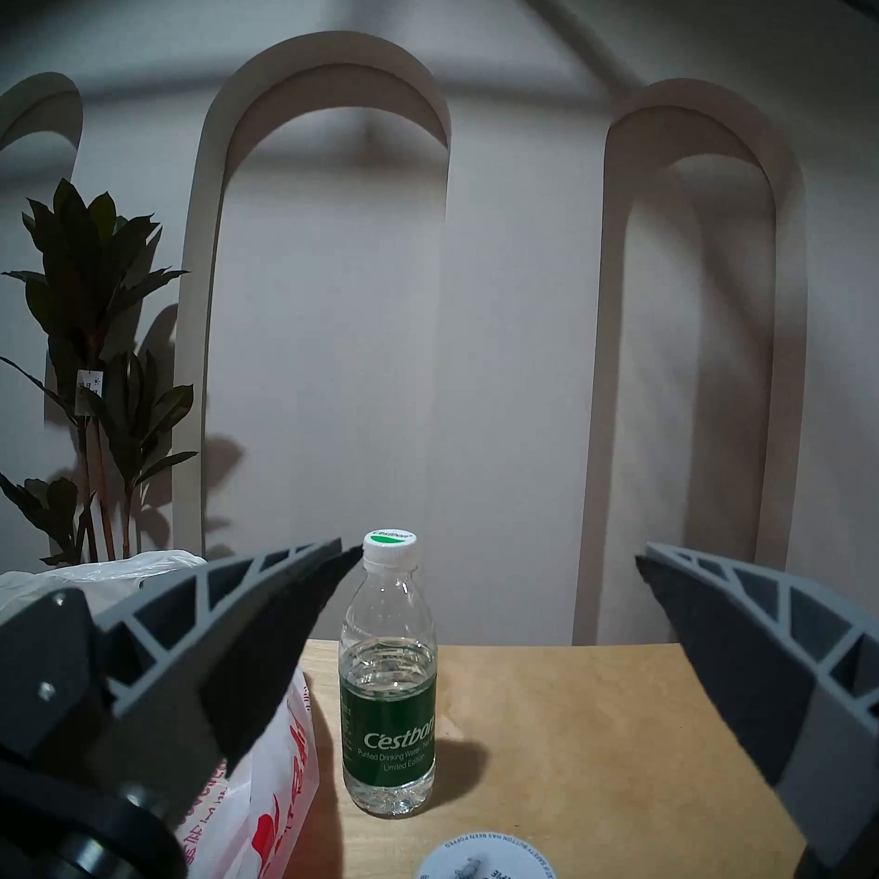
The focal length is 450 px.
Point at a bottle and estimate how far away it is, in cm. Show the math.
Location: (388, 635)
Endpoints: (339, 672), (436, 672)
Size in the image = 436 − 339 = 97 px
True size ≈ 5.8 cm
Distance from the camera = focal length × true size / size in the image = 450 × 5.8 / 97 = 26.9 cm
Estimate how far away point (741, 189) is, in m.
1.663
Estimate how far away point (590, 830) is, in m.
0.254
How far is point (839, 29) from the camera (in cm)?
150.0
